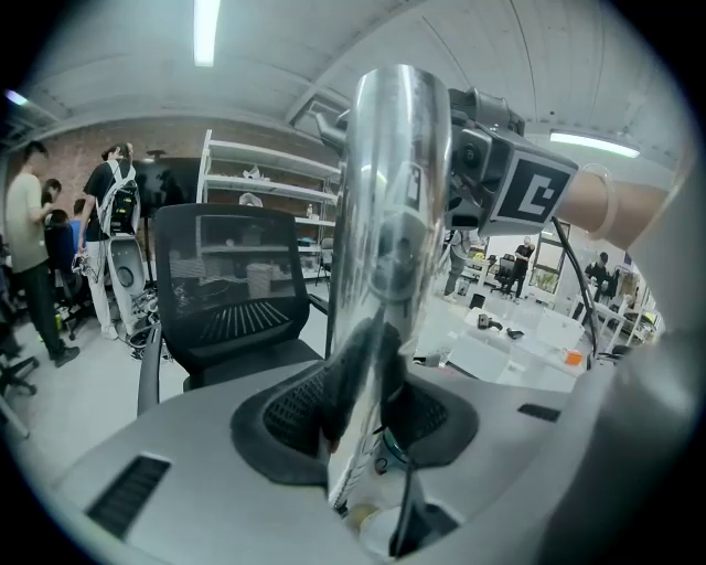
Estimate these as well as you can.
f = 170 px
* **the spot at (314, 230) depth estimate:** 315.1 centimeters
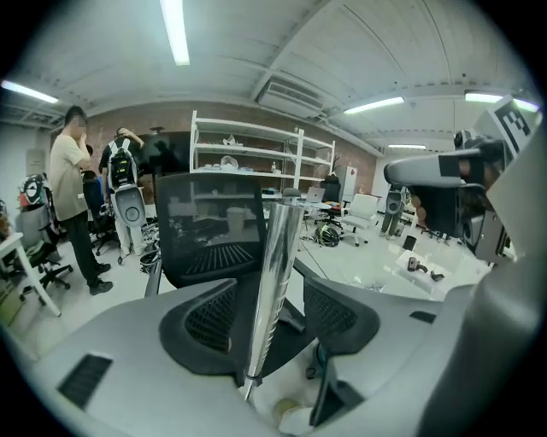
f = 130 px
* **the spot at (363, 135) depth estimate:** 371.1 centimeters
